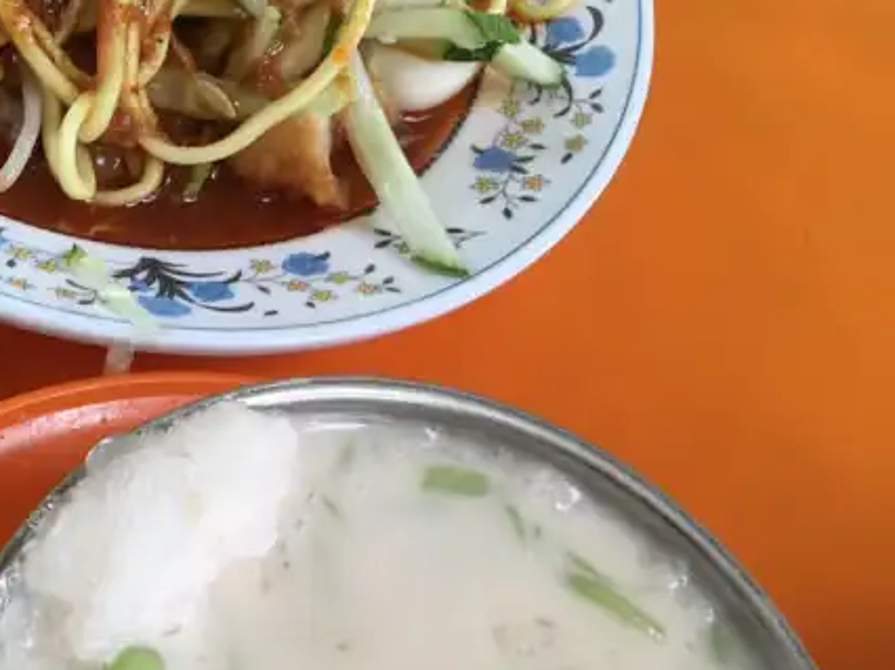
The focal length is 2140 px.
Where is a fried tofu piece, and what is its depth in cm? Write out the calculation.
Location: (295, 160)
Edge pixels: (242, 150), (341, 181)
Size in the image = √((341 − 242)² + (181 − 150)²) = 104 px
True size ≈ 2.1 cm
Depth = focal length × true size / size in the image = 2140 × 2.1 / 104 = 43.2 cm
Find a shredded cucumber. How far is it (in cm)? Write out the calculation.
Location: (398, 179)
Edge pixels: (351, 61), (450, 276)
Size in the image = √((450 − 351)² + (276 − 61)²) = 237 px
True size ≈ 4.7 cm
Depth = focal length × true size / size in the image = 2140 × 4.7 / 237 = 42.4 cm
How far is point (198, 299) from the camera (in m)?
0.395
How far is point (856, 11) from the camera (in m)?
0.503
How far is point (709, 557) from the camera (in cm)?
31.8
